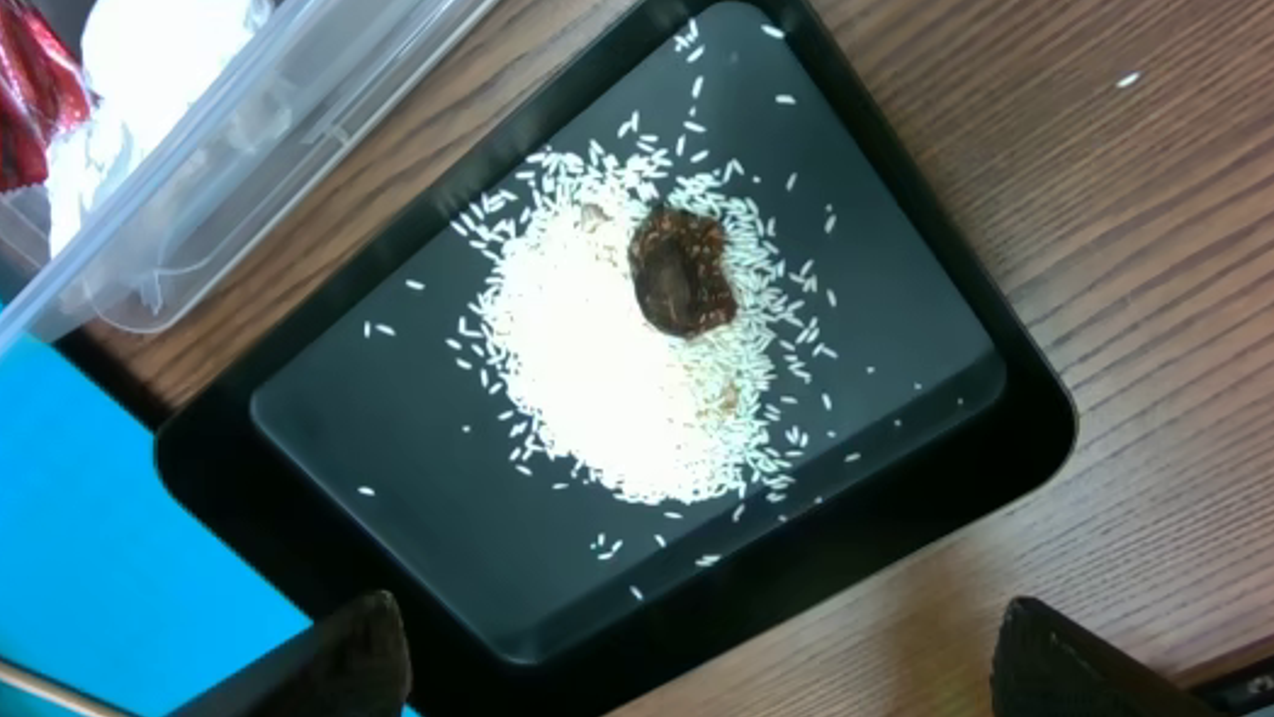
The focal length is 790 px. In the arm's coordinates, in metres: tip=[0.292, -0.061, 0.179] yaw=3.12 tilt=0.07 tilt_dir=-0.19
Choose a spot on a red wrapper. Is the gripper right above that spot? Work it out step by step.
Red wrapper: pixel (25, 88)
Going straight down, the gripper lands at: (734, 232)
Error right in the picture: about -0.210 m
Error up in the picture: about 0.045 m
Picture right, in the arm's axes = (cos(yaw), sin(yaw)) = (cos(3.12), sin(3.12)) = (-1.000, 0.022)
Picture up, in the arm's axes = (-sin(yaw), cos(yaw)) = (-0.022, -1.000)
Move = error right * picture right + error up * picture up = -0.210 * (-1.000, 0.022) + 0.045 * (-0.022, -1.000) = (0.209, -0.050) m
Goal = tip + move = (0.292, -0.061) + (0.209, -0.050) = (0.501, -0.111) m
Distance to move = sqrt(0.209^2 + (-0.050)^2) = 0.215 m
Lined up (within 0.02 m)? 0.215 >= 0.02, so no
